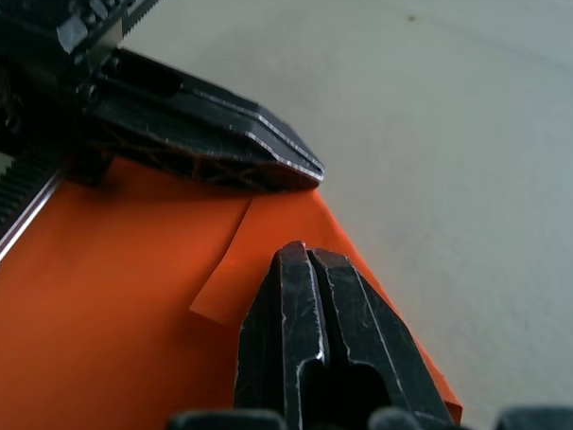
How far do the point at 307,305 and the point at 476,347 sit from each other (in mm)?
67

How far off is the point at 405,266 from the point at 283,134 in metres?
0.058

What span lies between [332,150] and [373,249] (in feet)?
0.149

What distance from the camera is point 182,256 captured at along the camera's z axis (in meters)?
0.110

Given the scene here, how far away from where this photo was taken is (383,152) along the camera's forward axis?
14.8cm

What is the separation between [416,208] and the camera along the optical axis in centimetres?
13.3

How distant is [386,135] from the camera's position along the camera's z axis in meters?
0.154

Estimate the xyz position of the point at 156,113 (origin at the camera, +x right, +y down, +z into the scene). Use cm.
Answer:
(-3.9, -3.0, 11.0)

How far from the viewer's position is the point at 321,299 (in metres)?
0.071

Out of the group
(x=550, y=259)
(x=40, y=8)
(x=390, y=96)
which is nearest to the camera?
(x=40, y=8)

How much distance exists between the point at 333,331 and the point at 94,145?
0.317 feet

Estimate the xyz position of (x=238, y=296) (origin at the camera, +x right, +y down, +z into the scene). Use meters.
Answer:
(-0.013, 0.022, 0.098)

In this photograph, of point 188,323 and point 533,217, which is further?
point 533,217

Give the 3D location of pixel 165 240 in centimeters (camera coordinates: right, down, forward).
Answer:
(-3.7, 0.8, 11.4)

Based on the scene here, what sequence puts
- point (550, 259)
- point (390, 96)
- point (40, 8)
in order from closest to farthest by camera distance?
point (40, 8) < point (550, 259) < point (390, 96)

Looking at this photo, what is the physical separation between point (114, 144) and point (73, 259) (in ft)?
0.124

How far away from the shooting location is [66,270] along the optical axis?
0.111 m

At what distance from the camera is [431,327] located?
0.108 meters

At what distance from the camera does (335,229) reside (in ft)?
0.403

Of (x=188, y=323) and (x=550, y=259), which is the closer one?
(x=188, y=323)

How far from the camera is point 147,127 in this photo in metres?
0.107

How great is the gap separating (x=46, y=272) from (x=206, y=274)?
51 mm

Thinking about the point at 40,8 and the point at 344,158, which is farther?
the point at 344,158
